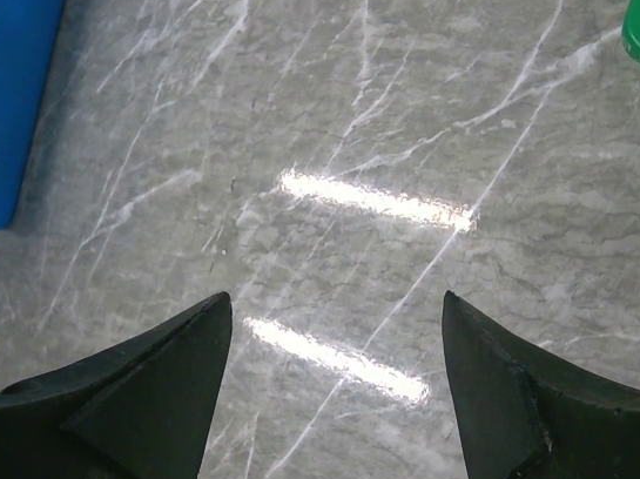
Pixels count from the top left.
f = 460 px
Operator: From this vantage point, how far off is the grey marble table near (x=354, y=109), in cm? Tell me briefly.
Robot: The grey marble table near (x=354, y=109) sits 33.2cm from the camera.
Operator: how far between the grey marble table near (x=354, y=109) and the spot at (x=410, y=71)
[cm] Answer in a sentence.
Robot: The vector from the grey marble table near (x=354, y=109) to the spot at (x=410, y=71) has a length of 4.7cm.
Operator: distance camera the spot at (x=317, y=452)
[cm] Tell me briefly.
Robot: The spot at (x=317, y=452) appears at a camera distance of 32.2cm.
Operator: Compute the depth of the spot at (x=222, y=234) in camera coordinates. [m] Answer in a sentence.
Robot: Along the camera's viewing axis, the spot at (x=222, y=234) is 0.379m out.
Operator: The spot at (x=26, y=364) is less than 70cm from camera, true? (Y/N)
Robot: Y
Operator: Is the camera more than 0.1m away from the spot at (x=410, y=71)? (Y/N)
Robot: Y
